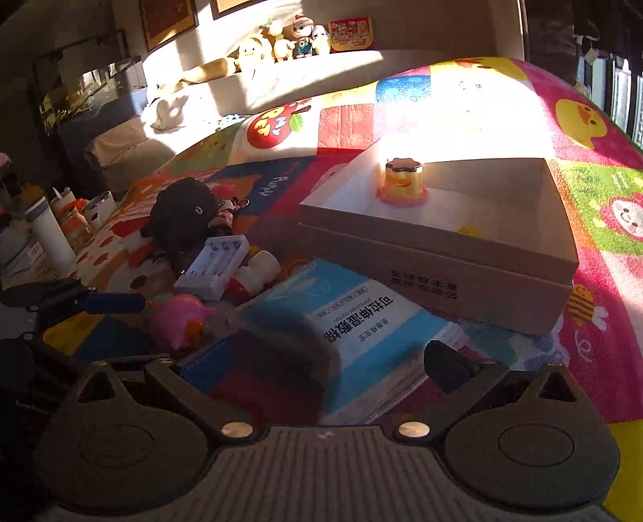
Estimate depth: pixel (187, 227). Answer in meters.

Around 0.293 m.

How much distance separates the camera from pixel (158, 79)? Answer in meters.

Estimated at 1.879 m.

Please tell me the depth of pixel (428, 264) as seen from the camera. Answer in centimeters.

Depth: 18.3 cm.

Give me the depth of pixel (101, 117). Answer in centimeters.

I'd say 164.1 cm.

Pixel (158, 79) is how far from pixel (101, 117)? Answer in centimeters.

Best guess: 59.3 cm.

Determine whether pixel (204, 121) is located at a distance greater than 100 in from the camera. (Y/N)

N

